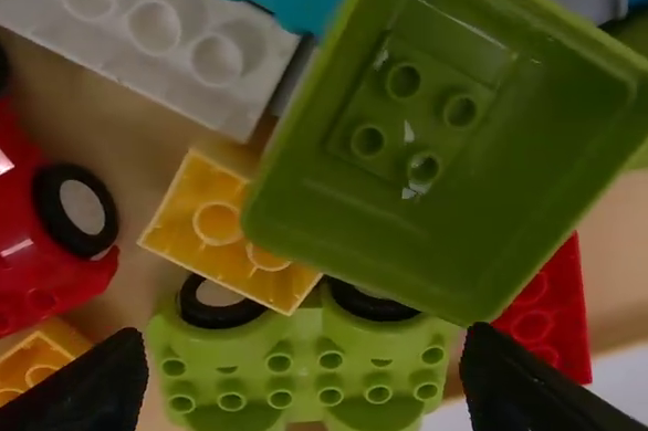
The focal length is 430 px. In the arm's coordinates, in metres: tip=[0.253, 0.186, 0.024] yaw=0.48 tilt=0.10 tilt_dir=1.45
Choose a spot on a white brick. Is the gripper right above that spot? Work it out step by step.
White brick: pixel (123, 7)
Where the gripper would land: (299, 274)
Error right in the picture ≈ -0.042 m
Error up in the picture ≈ 0.071 m
Picture right, in the arm's axes = (cos(yaw), sin(yaw)) = (cos(0.48), sin(0.48)) = (0.887, 0.462)
Picture up, in the arm's axes = (-sin(yaw), cos(yaw)) = (-0.462, 0.887)
Move = error right × picture right + error up × picture up = -0.042 × (0.887, 0.462) + 0.071 × (-0.462, 0.887) = (-0.070, 0.044) m
Target = tip + move = (0.253, 0.186) + (-0.070, 0.044) = (0.183, 0.230) m
Length of the move = √((-0.070)² + 0.044²) = 0.083 m
Lined up (within 0.02 m)? 0.083 ≥ 0.02, so no
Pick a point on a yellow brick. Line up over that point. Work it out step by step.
Yellow brick: pixel (230, 234)
Where the gripper would land: (299, 274)
Error right in the picture ≈ -0.019 m
Error up in the picture ≈ 0.014 m
Picture right, in the arm's axes = (cos(yaw), sin(yaw)) = (cos(0.48), sin(0.48)) = (0.887, 0.462)
Picture up, in the arm's axes = (-sin(yaw), cos(yaw)) = (-0.462, 0.887)
Move = error right × picture right + error up × picture up = -0.019 × (0.887, 0.462) + 0.014 × (-0.462, 0.887) = (-0.023, 0.004) m
Target = tip + move = (0.253, 0.186) + (-0.023, 0.004) = (0.230, 0.190) m
Length of the move = √((-0.023)² + 0.004²) = 0.023 m
Already lined up (within 0.02 m)? 0.023 ≥ 0.02, so no
